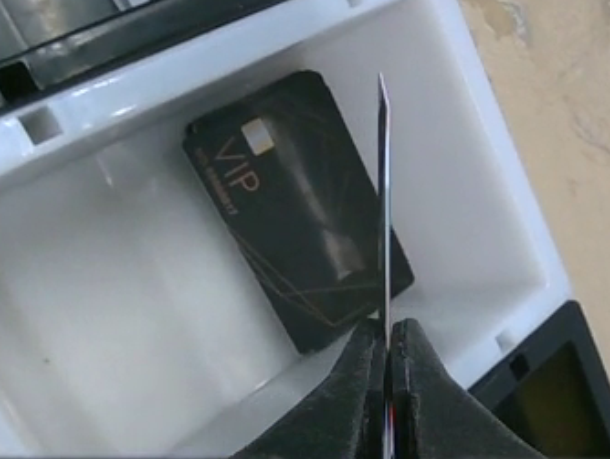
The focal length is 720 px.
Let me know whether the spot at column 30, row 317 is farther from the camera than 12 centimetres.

yes

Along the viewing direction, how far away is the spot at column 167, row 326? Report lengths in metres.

The depth is 0.242 metres.

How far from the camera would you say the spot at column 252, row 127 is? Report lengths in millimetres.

Somewhere near 249 millimetres.

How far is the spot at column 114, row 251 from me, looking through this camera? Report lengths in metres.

Roughly 0.235 metres.

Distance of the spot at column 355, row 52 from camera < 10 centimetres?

no

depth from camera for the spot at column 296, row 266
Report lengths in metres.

Its depth is about 0.253 metres.

